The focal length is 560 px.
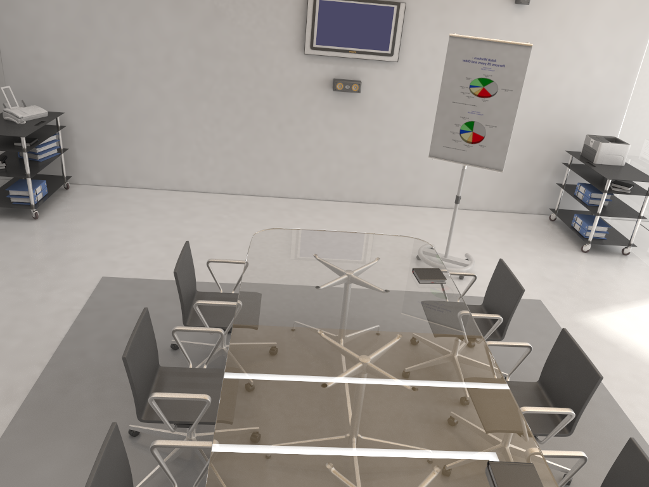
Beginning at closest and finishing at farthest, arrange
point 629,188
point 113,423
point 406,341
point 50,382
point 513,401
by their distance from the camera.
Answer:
point 113,423 → point 513,401 → point 406,341 → point 50,382 → point 629,188

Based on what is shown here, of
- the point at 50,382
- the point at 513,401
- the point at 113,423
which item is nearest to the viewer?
the point at 113,423

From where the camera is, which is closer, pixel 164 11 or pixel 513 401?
pixel 513 401

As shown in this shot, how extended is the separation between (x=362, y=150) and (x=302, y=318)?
376 cm

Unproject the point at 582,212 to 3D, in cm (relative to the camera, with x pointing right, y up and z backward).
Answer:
(310, 37, -676)

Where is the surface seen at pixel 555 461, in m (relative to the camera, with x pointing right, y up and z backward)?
(1.35, -1.27, -3.28)

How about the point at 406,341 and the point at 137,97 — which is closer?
the point at 406,341

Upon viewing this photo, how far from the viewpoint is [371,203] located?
6.78m

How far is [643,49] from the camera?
6149 mm

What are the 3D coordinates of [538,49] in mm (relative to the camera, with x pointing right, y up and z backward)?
(2320, 2107, -6097)

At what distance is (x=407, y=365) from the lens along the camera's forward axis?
280 cm

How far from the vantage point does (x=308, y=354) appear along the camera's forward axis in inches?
111

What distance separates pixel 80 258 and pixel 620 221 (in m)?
5.73

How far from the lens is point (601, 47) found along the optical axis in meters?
6.12

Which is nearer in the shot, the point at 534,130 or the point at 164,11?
the point at 164,11

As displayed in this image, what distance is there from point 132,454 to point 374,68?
460cm

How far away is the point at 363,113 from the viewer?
6.31 m

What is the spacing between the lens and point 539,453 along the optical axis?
234 centimetres

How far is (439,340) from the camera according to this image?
3.03 metres

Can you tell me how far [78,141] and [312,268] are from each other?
400cm

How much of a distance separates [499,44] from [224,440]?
375 cm

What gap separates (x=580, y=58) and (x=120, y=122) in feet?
16.8

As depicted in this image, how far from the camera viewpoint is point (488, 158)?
4873 mm
